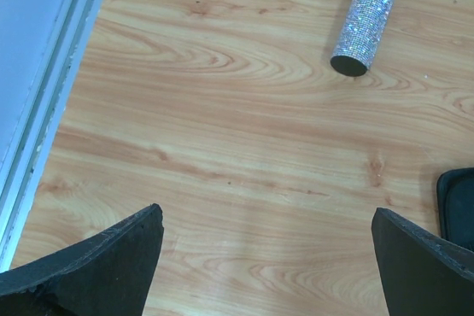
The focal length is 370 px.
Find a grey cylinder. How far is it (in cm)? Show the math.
Pixel: (360, 36)
Edge pixels: (349, 10), (385, 23)
Span in pixels = √((385 − 349)² + (23 − 10)²) = 38 px
Actual span ≈ 3.8 cm
Distance = focal length × actual span ÷ span in pixels = 370 × 3.8 ÷ 38 = 37.0 cm
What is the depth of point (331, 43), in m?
0.393
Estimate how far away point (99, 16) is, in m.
0.401
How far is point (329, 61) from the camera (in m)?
0.388
